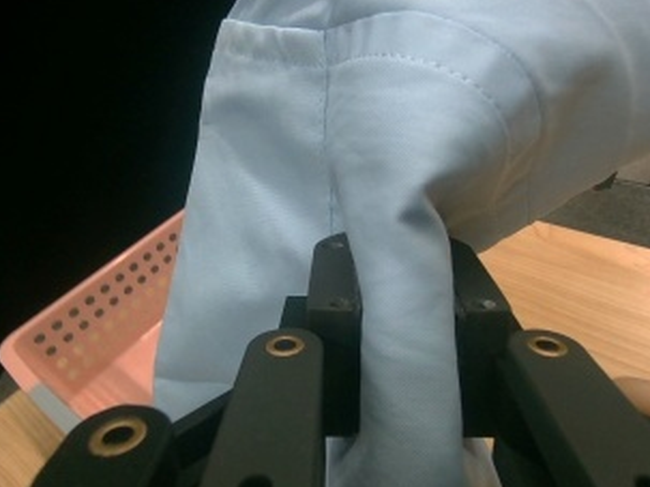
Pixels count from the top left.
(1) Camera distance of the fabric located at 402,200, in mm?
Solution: 82 mm
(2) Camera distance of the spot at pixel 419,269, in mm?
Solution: 78 mm
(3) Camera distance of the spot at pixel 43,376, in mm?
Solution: 386 mm
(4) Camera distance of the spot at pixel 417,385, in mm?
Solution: 73 mm
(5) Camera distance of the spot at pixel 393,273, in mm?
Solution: 79 mm
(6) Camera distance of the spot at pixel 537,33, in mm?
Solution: 87 mm
